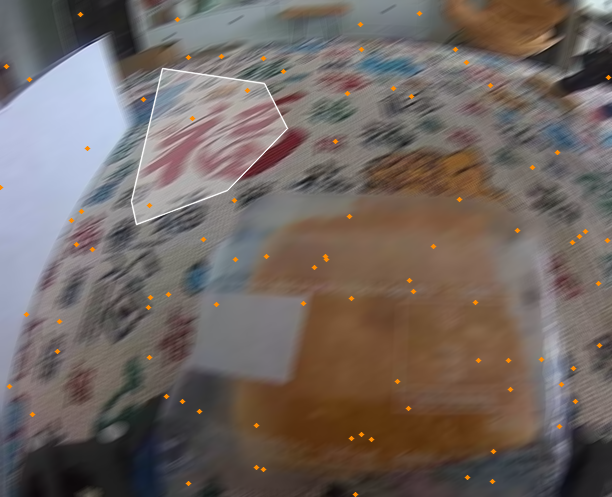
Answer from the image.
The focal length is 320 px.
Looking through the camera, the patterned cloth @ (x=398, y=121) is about 22 centimeters away.
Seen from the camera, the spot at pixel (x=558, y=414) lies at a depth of 5 centimeters.
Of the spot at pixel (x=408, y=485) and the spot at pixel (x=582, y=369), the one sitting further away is the spot at pixel (x=582, y=369).
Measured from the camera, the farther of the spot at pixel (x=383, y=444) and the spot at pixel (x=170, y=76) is the spot at pixel (x=170, y=76).
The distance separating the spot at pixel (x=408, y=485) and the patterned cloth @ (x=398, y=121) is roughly 22 centimeters.
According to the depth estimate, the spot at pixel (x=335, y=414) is 6 centimeters from the camera.
